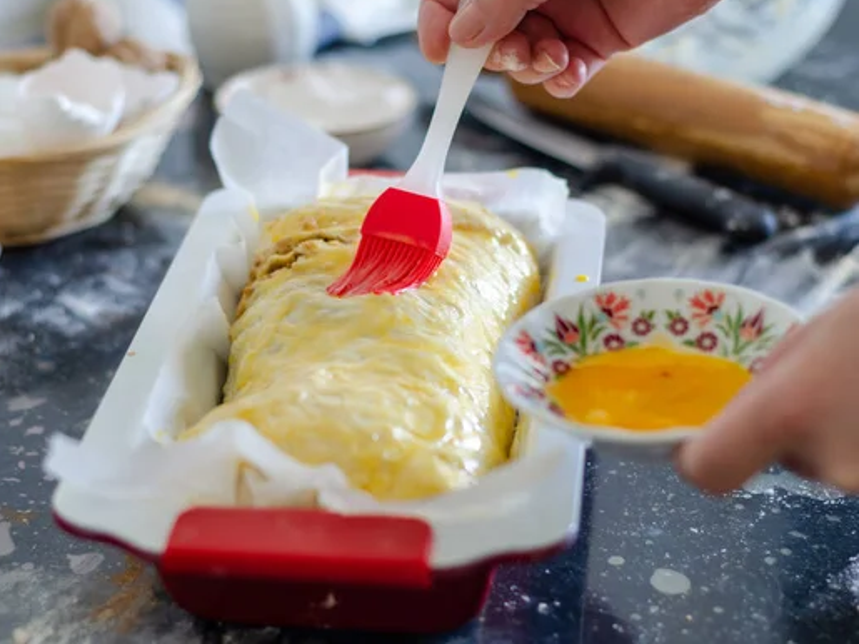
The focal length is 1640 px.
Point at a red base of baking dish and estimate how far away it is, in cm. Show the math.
Location: (314, 569)
Endpoints: (59, 524), (569, 544)
Apparent span = √((569 - 59)² + (544 - 524)²) = 510 px
Actual span ≈ 15.1 cm
Depth = focal length × actual span / apparent span = 1640 × 15.1 / 510 = 48.6 cm
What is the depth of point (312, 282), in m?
0.605
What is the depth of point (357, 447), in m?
0.515
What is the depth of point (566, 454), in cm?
51.0
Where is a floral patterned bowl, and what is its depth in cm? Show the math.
Location: (634, 326)
Endpoints: (497, 376), (791, 309)
Apparent span = √((791 - 497)² + (376 - 309)²) = 302 px
Actual span ≈ 10.1 cm
Depth = focal length × actual span / apparent span = 1640 × 10.1 / 302 = 54.8 cm
